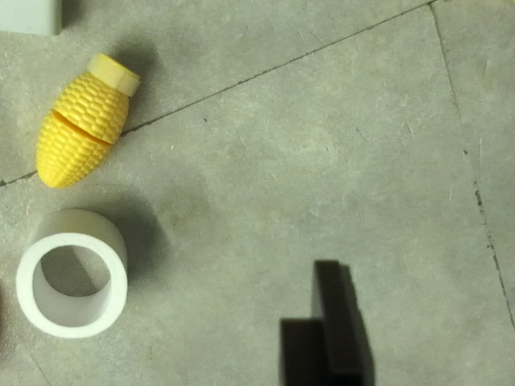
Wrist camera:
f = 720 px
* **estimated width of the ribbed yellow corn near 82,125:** 3.5 centimetres
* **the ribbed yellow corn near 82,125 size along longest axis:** 7.5 centimetres
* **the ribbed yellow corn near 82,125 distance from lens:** 37.3 centimetres
